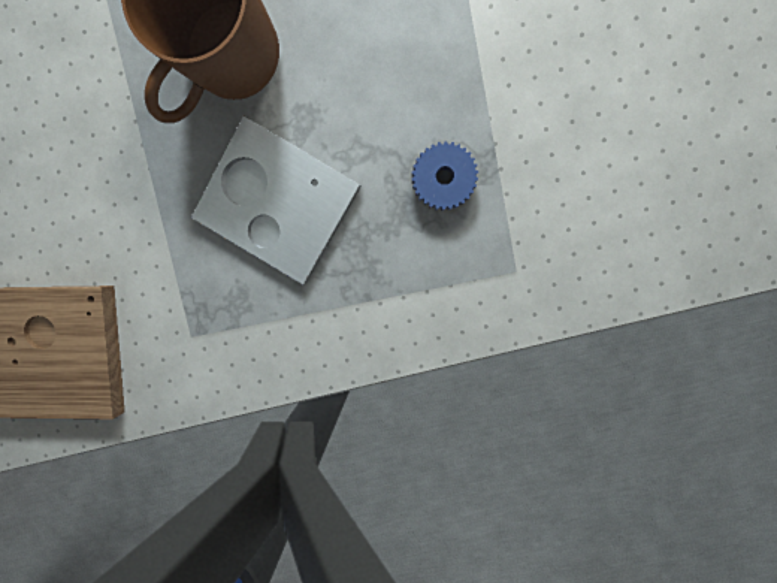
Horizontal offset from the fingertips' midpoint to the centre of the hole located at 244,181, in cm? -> 16.3 centimeters
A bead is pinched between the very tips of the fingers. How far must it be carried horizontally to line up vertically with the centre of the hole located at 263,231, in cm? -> 12.2 centimeters
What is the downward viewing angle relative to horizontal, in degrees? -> 85°
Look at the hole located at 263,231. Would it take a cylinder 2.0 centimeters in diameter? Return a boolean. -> true
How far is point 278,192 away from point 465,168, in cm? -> 16.6 centimeters
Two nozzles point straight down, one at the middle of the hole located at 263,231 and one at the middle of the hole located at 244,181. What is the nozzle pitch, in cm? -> 4.8 centimeters
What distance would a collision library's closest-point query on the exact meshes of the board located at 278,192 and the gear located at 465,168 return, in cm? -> 4.6 centimeters
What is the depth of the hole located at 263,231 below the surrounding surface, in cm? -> 0.9 centimeters
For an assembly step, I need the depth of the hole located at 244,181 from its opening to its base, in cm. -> 1.1 centimeters
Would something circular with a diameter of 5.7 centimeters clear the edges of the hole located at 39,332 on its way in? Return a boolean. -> false
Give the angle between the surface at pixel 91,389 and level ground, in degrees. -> 0°
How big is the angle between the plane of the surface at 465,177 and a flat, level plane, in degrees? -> 0°
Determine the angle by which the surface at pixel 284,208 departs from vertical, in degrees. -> 90°
